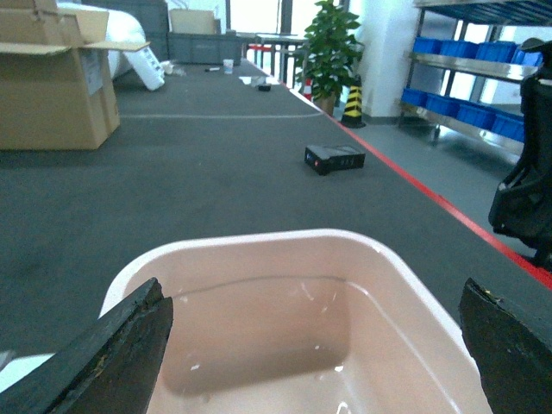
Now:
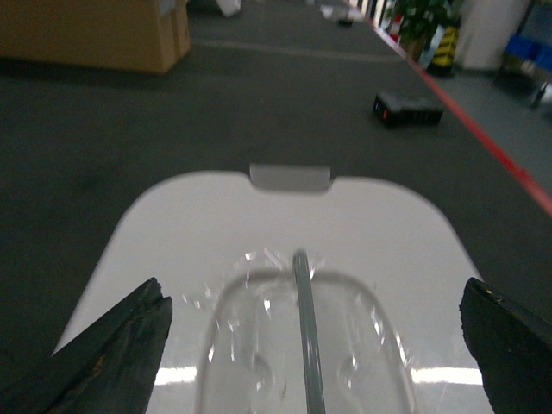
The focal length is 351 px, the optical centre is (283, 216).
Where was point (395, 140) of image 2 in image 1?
[329, 184]
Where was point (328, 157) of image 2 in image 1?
[272, 207]
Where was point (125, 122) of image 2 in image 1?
[61, 201]
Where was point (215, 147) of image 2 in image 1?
[161, 213]
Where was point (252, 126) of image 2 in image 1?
[194, 188]
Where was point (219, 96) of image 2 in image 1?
[156, 164]
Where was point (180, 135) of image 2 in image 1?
[123, 206]
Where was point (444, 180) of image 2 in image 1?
[379, 213]
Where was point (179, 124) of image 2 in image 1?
[120, 195]
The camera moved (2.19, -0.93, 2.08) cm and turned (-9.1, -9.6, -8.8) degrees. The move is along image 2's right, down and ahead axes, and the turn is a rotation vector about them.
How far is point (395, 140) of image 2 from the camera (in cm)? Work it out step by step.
Same point in image 1: (329, 184)
Lens distortion: small
Corrected for the turn = (329, 184) rotated by (9.1, 9.6, 8.8) degrees = (402, 137)
Disparity in x = 402 - 395 = 7 px, too small to triangulate
Depth by eye: about 74.5 cm
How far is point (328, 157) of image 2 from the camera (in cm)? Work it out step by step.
Same point in image 1: (272, 207)
Lens distortion: small
Corrected for the turn = (272, 207) rotated by (9.1, 9.6, 8.8) degrees = (337, 153)
Disparity in x = 337 - 328 = 9 px, too small to triangulate
Depth by eye: about 66.8 cm
